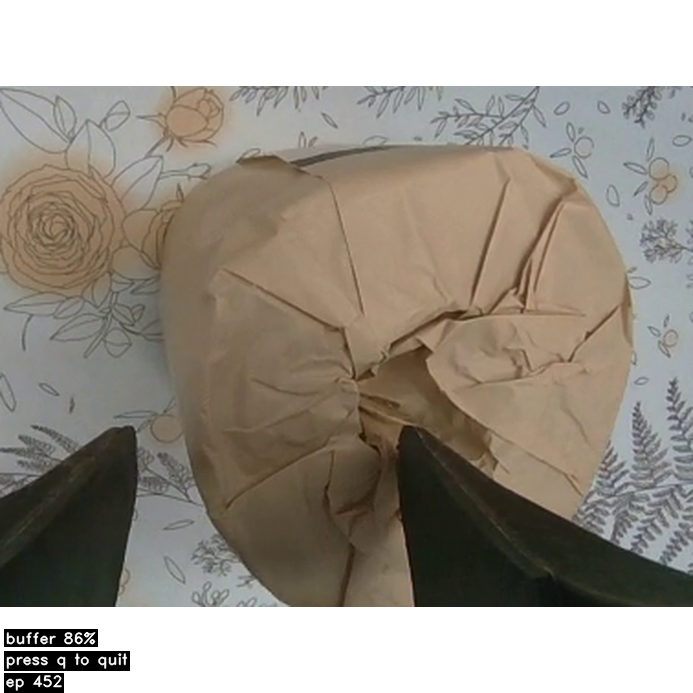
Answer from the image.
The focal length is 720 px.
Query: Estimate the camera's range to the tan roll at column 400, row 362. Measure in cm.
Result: 15.7 cm
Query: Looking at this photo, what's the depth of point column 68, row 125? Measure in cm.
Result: 21.5 cm
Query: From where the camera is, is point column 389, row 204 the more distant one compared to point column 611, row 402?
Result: nope
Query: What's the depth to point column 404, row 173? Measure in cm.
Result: 14.4 cm
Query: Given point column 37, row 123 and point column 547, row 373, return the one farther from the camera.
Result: point column 37, row 123
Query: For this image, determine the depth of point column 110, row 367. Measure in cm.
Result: 23.8 cm
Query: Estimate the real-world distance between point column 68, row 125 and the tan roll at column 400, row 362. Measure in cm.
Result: 13.4 cm
